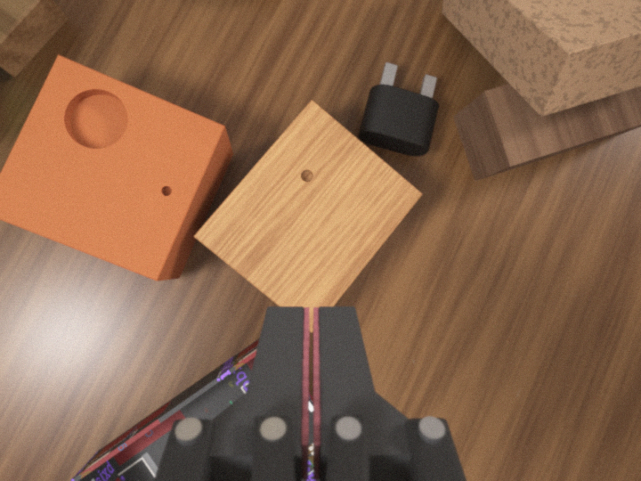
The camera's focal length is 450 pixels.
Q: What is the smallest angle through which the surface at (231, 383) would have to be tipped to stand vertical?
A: About 90°.
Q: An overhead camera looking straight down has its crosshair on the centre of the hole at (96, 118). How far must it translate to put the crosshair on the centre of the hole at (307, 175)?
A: About 9 centimetres.
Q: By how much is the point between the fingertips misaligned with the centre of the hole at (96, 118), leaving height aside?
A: About 11 centimetres.
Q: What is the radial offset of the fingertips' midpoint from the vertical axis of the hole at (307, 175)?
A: About 6 centimetres.
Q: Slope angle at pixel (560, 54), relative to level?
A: About 90°.
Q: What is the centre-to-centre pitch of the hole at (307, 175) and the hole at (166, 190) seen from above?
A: About 6 centimetres.
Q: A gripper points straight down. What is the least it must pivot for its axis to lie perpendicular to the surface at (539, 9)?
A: About 32°.
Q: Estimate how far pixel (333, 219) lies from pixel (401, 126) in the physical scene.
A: About 6 centimetres.
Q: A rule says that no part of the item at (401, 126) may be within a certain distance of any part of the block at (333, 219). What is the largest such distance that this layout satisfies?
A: About 1 centimetre.
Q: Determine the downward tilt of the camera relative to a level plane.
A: About 83°.
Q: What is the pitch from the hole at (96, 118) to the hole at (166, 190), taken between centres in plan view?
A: About 4 centimetres.
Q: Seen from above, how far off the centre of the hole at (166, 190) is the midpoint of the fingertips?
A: About 7 centimetres.
